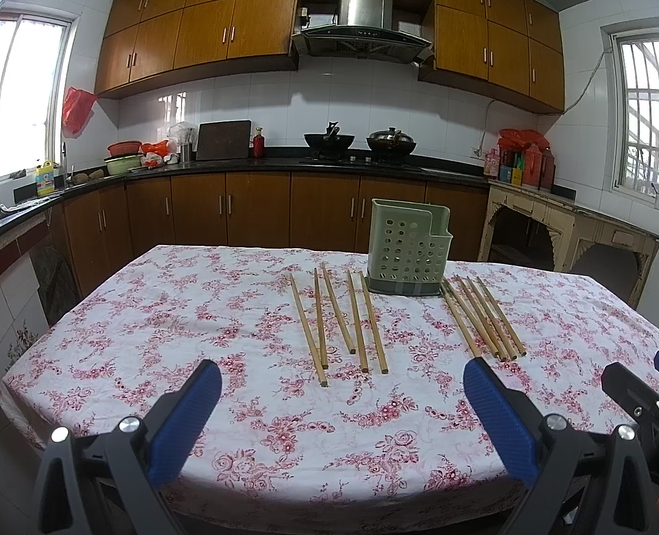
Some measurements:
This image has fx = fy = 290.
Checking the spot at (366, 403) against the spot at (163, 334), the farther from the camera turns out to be the spot at (163, 334).
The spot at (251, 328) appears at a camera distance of 363 millimetres.
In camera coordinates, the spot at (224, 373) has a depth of 281 millimetres.
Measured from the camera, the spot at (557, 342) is 341 millimetres away.
